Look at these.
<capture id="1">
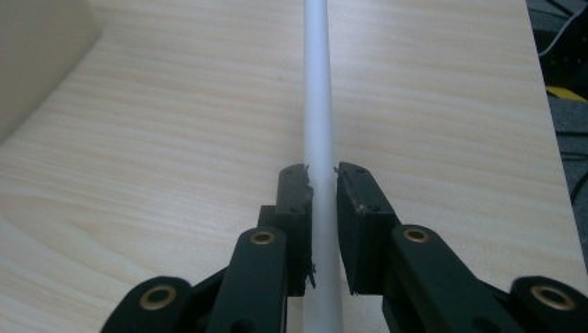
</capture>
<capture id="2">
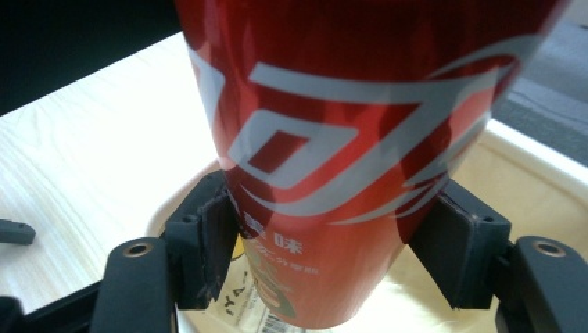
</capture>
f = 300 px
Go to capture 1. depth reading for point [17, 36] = 0.17 metres.
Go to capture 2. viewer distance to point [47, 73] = 0.66 metres.
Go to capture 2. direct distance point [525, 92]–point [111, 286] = 1.72 metres.
